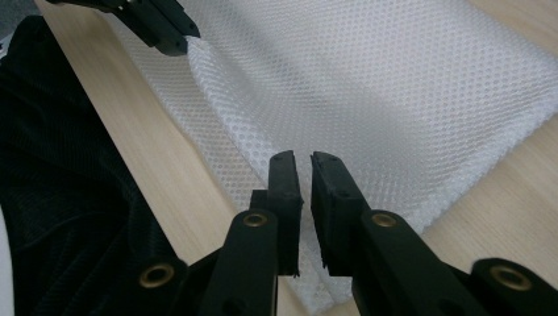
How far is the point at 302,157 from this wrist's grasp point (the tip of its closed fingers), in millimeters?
56

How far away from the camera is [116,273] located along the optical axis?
0.209 m

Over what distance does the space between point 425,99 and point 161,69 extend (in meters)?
0.185

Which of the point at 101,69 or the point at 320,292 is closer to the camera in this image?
the point at 320,292

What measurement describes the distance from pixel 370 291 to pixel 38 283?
246 mm

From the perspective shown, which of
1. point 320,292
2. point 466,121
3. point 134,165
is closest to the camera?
point 320,292

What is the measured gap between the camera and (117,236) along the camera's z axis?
0.713 ft

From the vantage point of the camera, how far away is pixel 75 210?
0.689ft

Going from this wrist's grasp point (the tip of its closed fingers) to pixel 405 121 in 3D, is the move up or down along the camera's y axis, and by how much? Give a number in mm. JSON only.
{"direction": "up", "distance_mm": 28}

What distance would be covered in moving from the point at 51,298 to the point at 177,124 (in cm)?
14.2

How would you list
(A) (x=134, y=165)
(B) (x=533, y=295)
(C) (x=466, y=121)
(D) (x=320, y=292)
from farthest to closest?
(A) (x=134, y=165) > (C) (x=466, y=121) > (D) (x=320, y=292) > (B) (x=533, y=295)

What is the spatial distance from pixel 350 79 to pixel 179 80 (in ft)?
0.396

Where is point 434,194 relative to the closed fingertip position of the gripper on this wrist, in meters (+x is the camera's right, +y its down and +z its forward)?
(0.077, 0.013, 0.044)

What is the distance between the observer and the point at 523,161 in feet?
0.529

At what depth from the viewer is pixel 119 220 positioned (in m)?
0.224

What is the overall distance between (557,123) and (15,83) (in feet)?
1.304

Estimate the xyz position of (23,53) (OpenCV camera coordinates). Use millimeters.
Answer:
(-230, -94, 256)

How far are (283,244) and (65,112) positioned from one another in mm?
240

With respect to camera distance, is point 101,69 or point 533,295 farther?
point 101,69

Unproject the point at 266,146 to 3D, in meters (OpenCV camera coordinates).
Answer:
(-0.005, -0.005, 0.129)

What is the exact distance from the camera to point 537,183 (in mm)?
157

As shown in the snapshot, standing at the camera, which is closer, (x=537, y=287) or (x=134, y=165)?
(x=537, y=287)

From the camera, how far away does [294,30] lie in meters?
0.202

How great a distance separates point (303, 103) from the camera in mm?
185

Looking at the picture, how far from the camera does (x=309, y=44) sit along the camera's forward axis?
198 millimetres

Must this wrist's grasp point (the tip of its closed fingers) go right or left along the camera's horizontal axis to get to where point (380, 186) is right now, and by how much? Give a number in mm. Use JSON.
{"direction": "right", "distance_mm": 49}

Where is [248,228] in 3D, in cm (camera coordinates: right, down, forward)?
(-0.7, 1.6, 6.4)
